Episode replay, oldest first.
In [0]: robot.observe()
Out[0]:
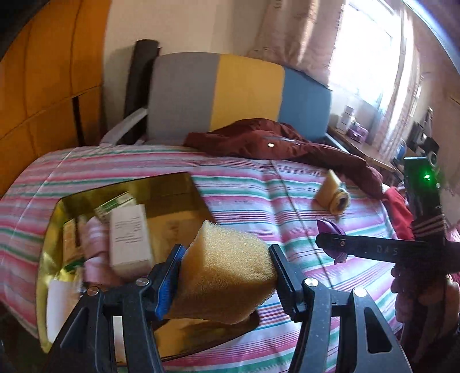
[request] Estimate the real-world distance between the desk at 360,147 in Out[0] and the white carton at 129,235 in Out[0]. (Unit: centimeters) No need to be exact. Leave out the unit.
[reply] 140
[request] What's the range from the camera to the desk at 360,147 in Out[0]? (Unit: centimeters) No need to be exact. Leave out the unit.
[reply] 97
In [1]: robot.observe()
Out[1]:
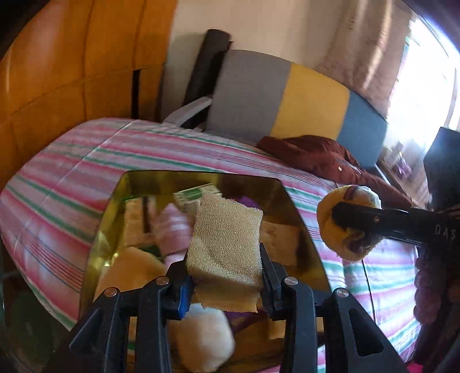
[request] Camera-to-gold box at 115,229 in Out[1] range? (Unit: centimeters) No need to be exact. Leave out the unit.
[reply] 22
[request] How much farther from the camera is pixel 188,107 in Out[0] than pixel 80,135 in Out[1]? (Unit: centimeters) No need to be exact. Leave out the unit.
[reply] 46
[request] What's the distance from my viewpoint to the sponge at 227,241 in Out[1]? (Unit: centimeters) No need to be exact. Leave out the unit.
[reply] 10
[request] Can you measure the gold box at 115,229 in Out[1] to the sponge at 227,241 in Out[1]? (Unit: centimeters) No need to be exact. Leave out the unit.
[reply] 20
